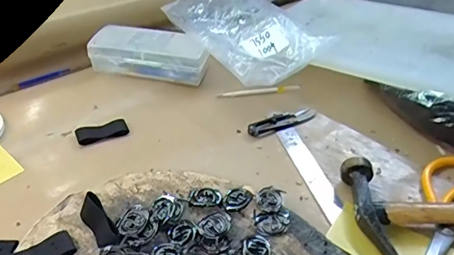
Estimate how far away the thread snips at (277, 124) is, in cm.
57.2
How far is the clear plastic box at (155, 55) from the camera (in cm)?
65.6
